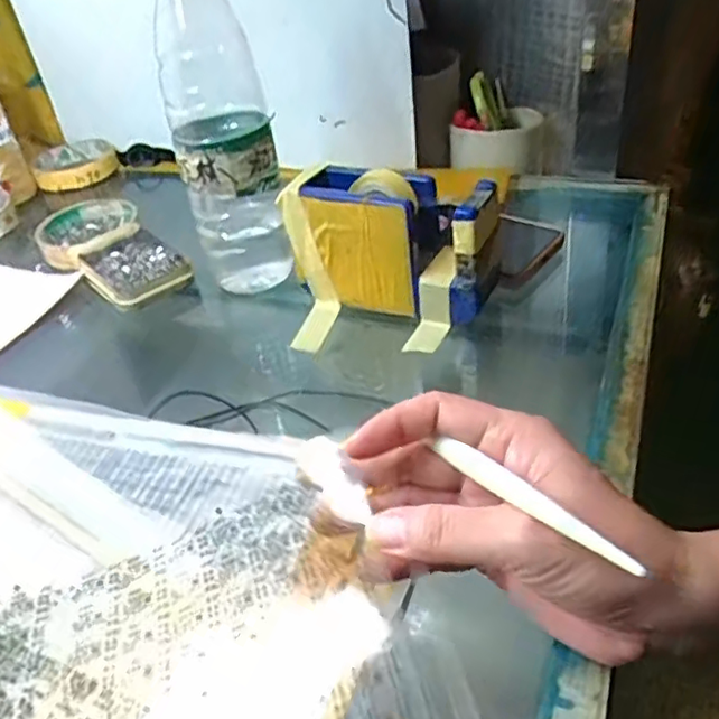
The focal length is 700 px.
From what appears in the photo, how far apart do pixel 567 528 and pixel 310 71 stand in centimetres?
51.3

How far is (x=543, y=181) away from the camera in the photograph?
599 mm

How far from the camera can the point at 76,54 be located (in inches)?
28.26

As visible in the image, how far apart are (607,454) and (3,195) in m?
0.602

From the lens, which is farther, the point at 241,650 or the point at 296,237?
the point at 296,237

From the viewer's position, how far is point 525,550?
0.768ft

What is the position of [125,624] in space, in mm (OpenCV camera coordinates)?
(-97, 110, 294)

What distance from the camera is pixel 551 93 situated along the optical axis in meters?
0.675

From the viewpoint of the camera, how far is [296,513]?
290 millimetres

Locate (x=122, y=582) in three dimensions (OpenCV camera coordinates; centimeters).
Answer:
(-10.3, 9.7, 30.7)

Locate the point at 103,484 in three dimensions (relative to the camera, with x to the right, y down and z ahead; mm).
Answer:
(-131, 64, 361)

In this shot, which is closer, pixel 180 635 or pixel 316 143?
pixel 180 635

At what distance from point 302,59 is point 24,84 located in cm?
35.0

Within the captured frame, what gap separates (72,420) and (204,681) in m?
0.198

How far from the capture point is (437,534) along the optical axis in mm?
249

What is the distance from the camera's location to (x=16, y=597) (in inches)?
12.32

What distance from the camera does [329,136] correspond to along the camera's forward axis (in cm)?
66.0

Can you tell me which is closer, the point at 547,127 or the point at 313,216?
the point at 313,216

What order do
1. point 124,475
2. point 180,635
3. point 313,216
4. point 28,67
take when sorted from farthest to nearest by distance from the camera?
point 28,67, point 313,216, point 124,475, point 180,635

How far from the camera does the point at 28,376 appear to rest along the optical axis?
0.833 m

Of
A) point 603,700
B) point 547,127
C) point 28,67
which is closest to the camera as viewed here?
point 603,700

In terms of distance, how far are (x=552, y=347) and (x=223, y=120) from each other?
380mm

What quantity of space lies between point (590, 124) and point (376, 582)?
1.689ft
